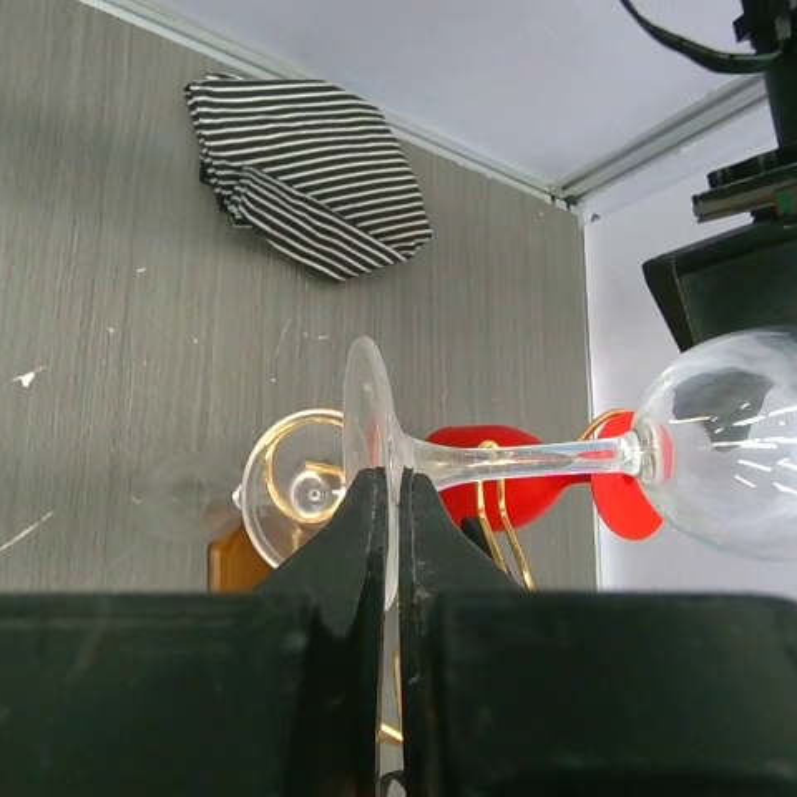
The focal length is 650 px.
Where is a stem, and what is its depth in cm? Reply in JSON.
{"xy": [613, 455], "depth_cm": 18.3}
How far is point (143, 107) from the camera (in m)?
0.54
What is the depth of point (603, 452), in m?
0.18
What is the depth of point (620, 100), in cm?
72.6
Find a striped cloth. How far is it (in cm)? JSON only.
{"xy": [306, 166], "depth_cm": 59.8}
